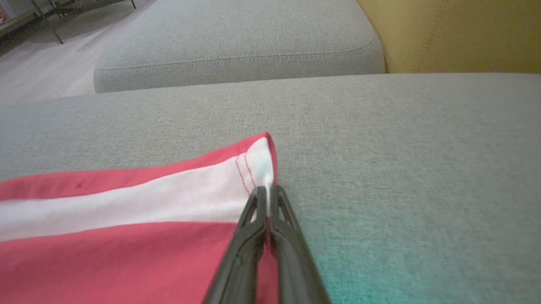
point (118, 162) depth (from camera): 161 mm
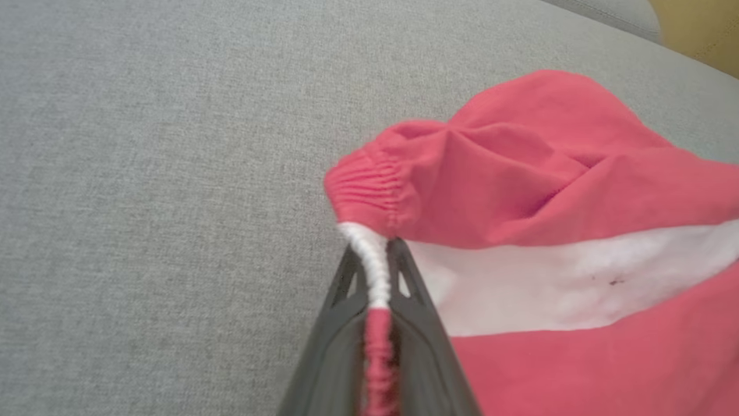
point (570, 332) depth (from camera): 137 mm
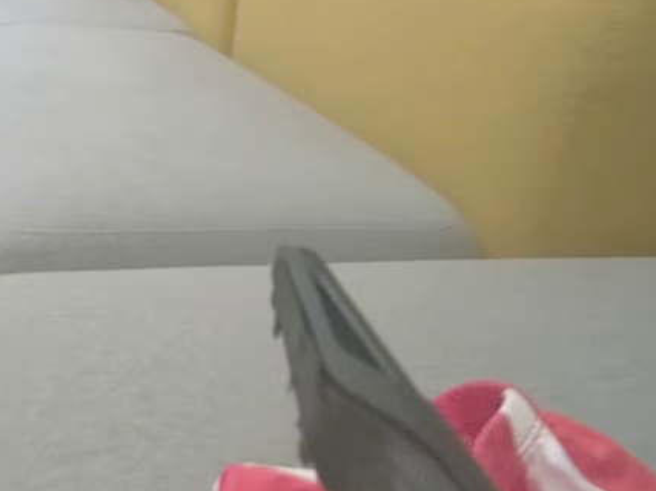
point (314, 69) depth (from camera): 1329 mm
